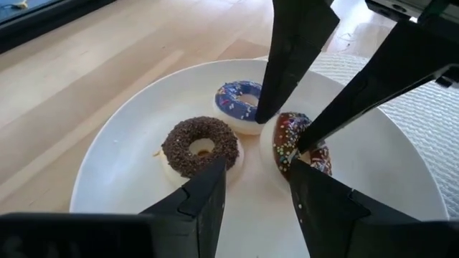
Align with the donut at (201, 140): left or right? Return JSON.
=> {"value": "left"}
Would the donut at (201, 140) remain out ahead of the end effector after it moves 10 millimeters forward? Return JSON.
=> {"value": true}
